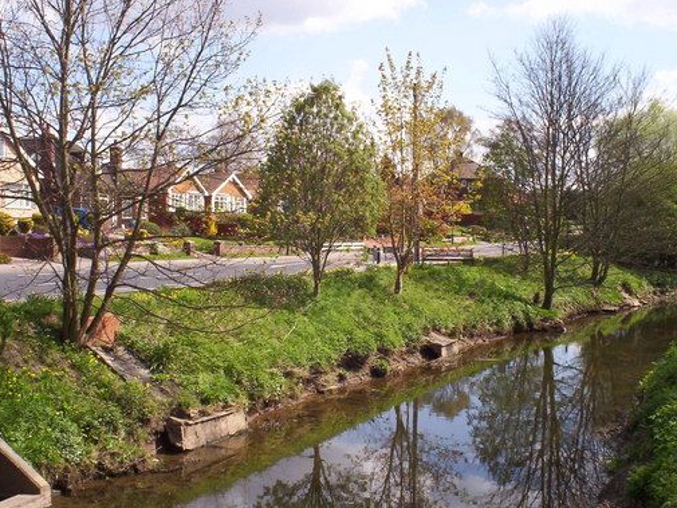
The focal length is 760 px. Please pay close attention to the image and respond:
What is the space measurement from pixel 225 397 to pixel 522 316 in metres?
15.5

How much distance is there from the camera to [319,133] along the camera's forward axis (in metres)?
21.5

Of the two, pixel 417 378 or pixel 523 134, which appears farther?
pixel 523 134

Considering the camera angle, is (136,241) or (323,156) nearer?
(136,241)

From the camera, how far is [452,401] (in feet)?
58.5

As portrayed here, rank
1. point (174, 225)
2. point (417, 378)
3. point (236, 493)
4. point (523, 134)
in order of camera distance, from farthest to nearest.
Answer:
1. point (523, 134)
2. point (417, 378)
3. point (174, 225)
4. point (236, 493)

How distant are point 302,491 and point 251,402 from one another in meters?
3.79

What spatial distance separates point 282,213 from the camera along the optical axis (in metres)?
21.1

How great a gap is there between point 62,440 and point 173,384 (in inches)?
121

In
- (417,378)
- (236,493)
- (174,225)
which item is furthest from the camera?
(417,378)

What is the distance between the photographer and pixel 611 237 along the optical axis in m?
33.2

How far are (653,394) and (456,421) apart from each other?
166 inches

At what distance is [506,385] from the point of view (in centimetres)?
1944

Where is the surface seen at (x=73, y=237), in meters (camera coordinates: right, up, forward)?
(-4.64, 0.28, 13.24)

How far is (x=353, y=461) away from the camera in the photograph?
1323cm

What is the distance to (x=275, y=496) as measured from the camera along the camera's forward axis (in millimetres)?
11541

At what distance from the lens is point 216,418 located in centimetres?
1381

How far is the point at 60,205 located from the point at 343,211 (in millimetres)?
9992

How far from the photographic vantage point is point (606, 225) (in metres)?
32.7

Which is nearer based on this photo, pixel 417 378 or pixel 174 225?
pixel 174 225

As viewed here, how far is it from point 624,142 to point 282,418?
23014 millimetres

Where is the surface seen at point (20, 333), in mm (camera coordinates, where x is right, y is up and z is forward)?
(-5521, -1374, 13116)

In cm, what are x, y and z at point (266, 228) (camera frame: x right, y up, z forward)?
(-198, 70, 2086)
